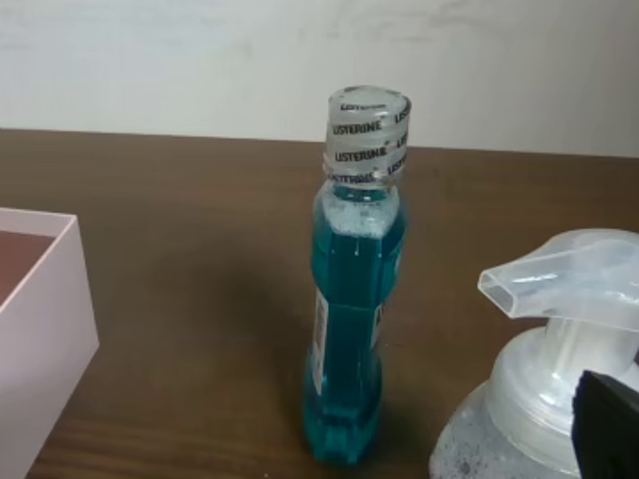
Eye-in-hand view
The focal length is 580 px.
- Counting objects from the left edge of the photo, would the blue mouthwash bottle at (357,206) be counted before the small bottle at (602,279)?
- Yes.
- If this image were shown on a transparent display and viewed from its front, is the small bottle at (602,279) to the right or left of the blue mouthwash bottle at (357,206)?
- Right.
